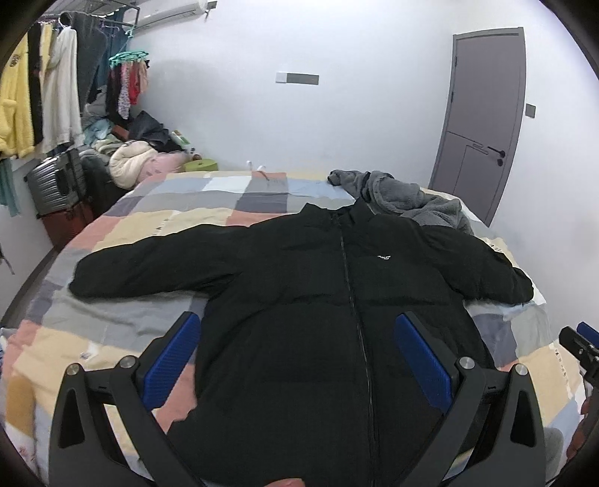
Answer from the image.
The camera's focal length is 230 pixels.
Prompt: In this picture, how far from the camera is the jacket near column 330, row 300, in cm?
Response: 41.7cm

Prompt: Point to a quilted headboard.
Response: Not in view

